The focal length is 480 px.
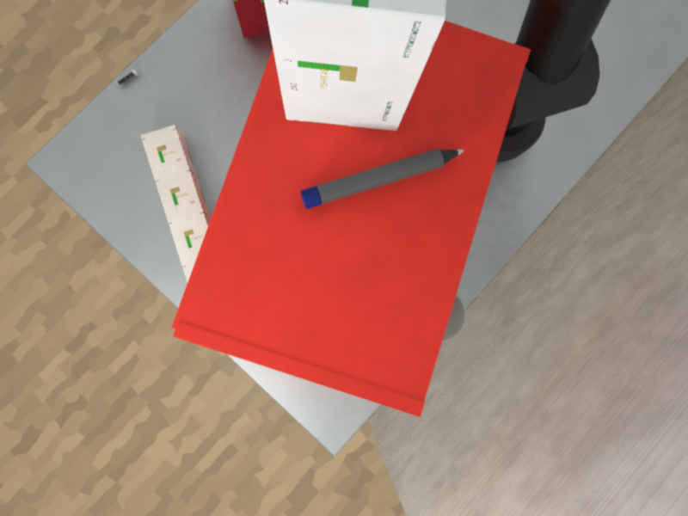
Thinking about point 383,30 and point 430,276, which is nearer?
point 383,30

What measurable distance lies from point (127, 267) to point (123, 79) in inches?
29.17

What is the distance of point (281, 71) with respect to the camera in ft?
1.004

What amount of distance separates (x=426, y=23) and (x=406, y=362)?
0.239 meters

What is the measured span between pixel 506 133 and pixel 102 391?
1148mm

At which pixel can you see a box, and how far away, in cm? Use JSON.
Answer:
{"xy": [178, 191], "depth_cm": 58.5}

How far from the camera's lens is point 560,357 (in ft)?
2.218

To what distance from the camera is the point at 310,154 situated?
0.385m

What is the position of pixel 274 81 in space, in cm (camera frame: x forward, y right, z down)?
(38.9, -5.6, -14.3)

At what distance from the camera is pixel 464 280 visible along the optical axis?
0.630m

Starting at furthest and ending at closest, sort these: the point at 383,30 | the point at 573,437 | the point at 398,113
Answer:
the point at 573,437
the point at 398,113
the point at 383,30

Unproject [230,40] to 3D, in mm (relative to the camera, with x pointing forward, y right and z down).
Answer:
(646, -153, -292)

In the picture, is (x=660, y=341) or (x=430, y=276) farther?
(x=660, y=341)

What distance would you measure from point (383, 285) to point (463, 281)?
281 millimetres

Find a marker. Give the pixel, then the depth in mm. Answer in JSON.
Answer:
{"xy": [377, 177], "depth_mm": 370}

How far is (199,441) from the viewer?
1229 millimetres

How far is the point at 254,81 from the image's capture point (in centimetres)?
64.2

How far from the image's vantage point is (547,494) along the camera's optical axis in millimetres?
485

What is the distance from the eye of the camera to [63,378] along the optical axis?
48.33 inches
